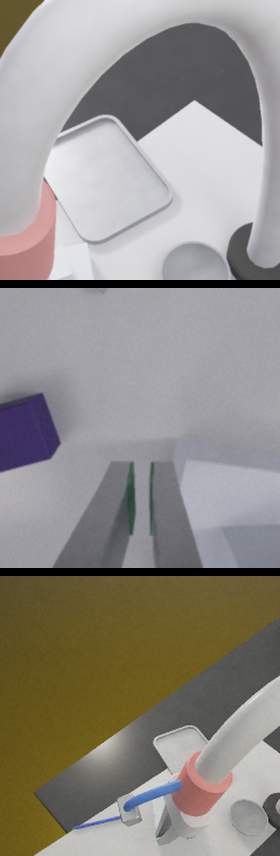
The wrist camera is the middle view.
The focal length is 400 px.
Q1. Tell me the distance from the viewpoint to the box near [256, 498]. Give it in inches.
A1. The box near [256, 498] sits about 7.3 inches away.

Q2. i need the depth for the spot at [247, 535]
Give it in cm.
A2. It's 18.0 centimetres away.

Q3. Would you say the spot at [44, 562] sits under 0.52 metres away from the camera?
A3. Yes

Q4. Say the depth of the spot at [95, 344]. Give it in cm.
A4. 20.5 centimetres or so.

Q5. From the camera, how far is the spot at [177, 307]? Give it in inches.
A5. The depth is 7.9 inches.

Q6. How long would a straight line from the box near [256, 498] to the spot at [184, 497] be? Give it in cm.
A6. 3.5 centimetres

